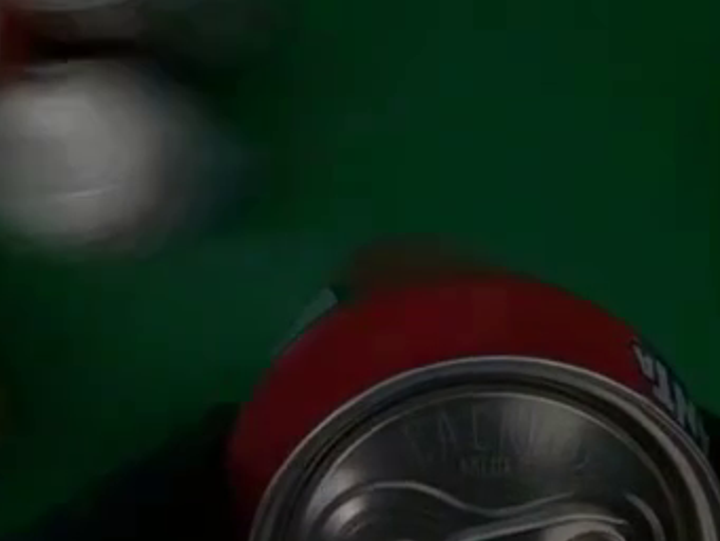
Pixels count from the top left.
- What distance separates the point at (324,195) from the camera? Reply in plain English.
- It's 34.5 centimetres away.
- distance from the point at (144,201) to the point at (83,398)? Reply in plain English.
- It comes to 18.7 centimetres.
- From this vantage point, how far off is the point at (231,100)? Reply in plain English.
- Roughly 34.4 centimetres from the viewpoint.
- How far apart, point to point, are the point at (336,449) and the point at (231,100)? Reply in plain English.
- Roughly 29.5 centimetres.
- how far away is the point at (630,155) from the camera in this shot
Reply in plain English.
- About 33.0 centimetres.
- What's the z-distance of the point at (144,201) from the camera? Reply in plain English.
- Somewhere near 22.7 centimetres.
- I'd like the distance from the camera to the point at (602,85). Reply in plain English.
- It's roughly 32.7 centimetres from the lens.
